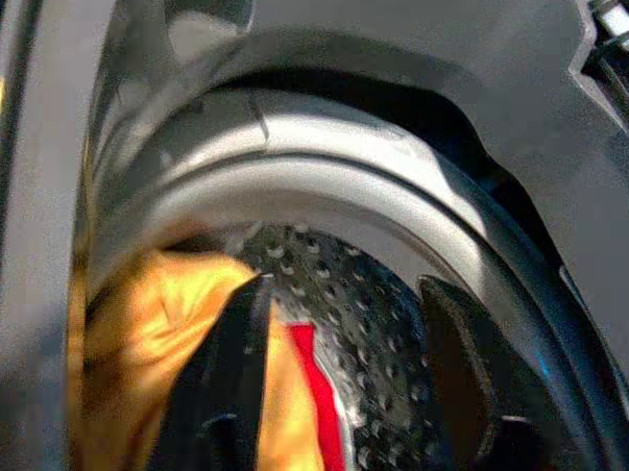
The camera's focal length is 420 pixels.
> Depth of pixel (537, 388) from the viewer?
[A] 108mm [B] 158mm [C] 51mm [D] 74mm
[D]
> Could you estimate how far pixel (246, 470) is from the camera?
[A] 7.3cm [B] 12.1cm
[A]
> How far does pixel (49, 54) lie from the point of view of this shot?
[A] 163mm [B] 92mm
[B]
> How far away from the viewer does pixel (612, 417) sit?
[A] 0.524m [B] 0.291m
[B]
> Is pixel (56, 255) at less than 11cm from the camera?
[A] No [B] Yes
[B]
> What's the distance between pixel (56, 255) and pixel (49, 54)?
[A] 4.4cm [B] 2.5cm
[A]
